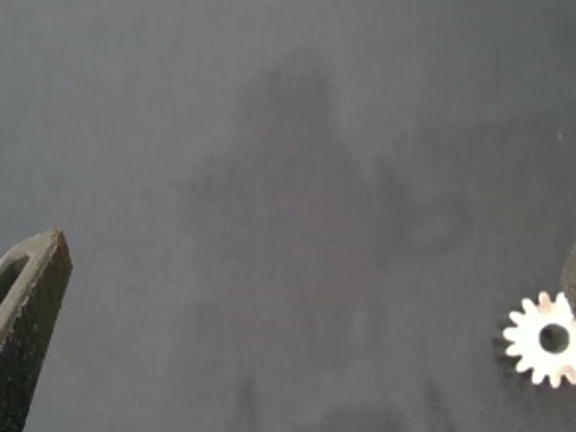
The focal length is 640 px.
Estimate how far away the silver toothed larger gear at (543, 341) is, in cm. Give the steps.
True span ~ 4.6 cm
Edges: (524, 301), (561, 379)
Apparent span = sqrt((561 - 524)**2 + (379 - 301)**2) = 86 px
Depth = focal length * true span / apparent span = 640 * 4.6 / 86 = 34.2 cm
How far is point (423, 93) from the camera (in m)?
0.40
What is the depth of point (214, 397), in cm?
38.8
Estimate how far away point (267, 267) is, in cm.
39.7
